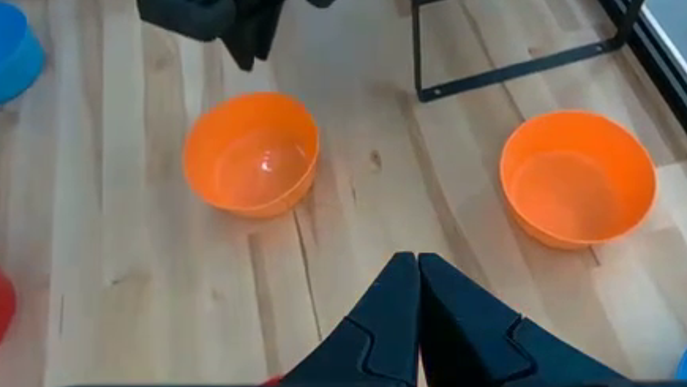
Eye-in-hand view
Query: whats the distance gripper tips -> the orange bowl seen at 578,182
Result: 375 mm
